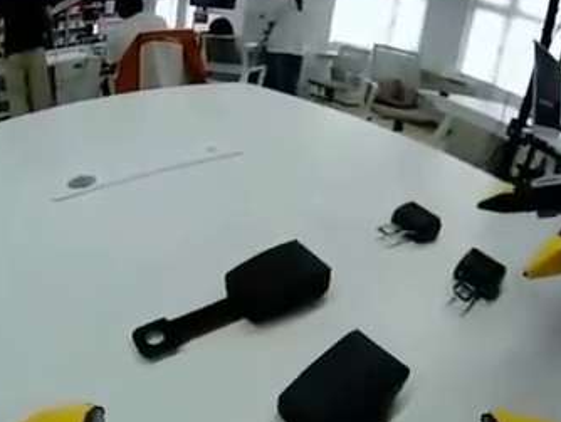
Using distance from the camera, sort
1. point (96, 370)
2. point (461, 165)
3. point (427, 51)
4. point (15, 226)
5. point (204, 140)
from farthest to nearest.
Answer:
1. point (427, 51)
2. point (461, 165)
3. point (204, 140)
4. point (15, 226)
5. point (96, 370)

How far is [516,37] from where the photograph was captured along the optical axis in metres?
3.225

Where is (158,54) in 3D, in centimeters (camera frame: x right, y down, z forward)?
(-88.4, -116.0, 233.2)

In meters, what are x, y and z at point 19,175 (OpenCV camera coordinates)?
(-0.387, -0.064, 0.426)

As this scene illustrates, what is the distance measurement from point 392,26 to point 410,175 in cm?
465.9

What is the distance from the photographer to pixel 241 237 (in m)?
0.354

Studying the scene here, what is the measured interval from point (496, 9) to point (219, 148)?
4549 millimetres

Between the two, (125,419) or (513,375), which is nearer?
(125,419)

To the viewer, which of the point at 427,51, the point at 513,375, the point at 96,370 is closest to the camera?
the point at 96,370

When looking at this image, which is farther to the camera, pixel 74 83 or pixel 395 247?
pixel 74 83

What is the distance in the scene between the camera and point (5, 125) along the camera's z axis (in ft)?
2.202

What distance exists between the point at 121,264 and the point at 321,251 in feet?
0.627

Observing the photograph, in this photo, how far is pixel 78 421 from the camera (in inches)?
3.00

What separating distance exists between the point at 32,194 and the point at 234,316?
1.092 feet

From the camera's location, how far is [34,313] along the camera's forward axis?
225 millimetres

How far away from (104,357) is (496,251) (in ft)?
1.455

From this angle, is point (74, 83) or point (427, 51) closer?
point (74, 83)

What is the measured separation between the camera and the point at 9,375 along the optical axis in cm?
17.1

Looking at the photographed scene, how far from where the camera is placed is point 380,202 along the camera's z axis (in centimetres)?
46.9

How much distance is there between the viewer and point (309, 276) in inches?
10.54

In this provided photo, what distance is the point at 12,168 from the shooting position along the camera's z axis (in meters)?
0.444

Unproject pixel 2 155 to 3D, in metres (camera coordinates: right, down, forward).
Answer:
(-0.496, -0.115, 0.492)

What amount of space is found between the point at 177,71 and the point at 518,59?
12.240 feet
